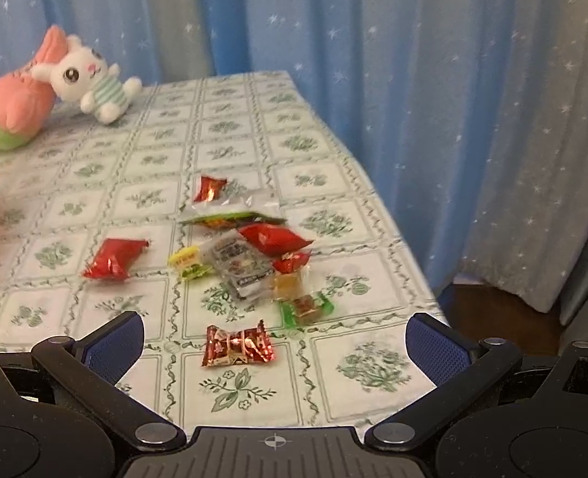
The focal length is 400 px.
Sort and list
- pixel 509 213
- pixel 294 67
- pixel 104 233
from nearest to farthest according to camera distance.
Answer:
pixel 104 233 → pixel 294 67 → pixel 509 213

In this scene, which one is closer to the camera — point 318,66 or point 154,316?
point 154,316

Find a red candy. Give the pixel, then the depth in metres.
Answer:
(238, 346), 0.296 metres

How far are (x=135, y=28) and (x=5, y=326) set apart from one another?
2.608 feet

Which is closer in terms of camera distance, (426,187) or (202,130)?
(202,130)

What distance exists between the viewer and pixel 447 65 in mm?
791

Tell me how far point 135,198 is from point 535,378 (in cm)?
47.6

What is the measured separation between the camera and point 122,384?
0.919 ft

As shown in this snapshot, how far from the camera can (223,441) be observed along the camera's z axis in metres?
0.056

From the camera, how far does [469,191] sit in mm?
1059

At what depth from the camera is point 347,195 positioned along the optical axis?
0.462 m

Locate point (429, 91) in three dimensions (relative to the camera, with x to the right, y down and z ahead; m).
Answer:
(0.315, -0.335, 0.855)

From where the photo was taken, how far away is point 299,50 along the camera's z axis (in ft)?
2.785

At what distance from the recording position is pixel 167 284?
1.191 ft

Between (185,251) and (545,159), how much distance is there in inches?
40.59

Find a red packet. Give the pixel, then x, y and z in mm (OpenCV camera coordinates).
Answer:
(116,258), at (-165, 19, 353)

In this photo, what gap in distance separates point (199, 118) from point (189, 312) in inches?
16.19

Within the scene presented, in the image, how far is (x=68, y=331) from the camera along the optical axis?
1.039 ft

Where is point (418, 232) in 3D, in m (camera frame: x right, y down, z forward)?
(0.355, -0.016, 1.123)
